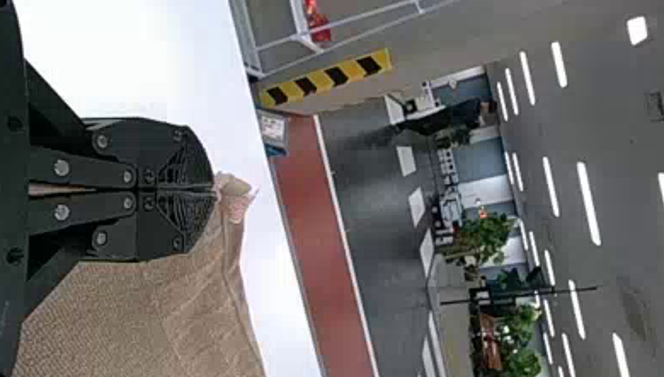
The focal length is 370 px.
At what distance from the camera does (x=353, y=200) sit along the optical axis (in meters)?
3.622

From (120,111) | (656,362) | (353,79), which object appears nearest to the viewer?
(120,111)

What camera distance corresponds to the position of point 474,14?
175.3 centimetres

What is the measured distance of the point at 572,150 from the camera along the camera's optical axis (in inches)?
226.21

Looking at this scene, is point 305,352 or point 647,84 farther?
point 647,84

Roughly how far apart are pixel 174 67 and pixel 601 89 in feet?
16.862

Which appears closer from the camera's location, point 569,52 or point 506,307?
point 569,52

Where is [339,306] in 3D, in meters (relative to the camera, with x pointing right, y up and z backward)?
(0.058, -0.875, -2.739)

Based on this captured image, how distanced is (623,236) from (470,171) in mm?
6012

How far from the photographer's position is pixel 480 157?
10.210m

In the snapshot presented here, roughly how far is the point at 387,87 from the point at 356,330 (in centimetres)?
187.5

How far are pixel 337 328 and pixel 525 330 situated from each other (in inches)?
397.42

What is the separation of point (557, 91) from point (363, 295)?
4.881 metres

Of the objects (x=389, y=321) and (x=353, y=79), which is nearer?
(x=353, y=79)

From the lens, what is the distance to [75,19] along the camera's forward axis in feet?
0.949

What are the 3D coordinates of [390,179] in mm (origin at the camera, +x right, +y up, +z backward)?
(881, 127, -5522)

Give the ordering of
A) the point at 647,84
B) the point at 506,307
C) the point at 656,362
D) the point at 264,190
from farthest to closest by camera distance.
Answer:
the point at 506,307 → the point at 656,362 → the point at 647,84 → the point at 264,190

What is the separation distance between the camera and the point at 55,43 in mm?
270

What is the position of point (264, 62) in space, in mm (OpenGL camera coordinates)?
(-382, 717, -2102)

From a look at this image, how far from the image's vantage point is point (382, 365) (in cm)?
334.1

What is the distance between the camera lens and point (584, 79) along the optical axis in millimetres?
4628

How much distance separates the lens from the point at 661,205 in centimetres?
339.7

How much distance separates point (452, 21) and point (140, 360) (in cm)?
193.7
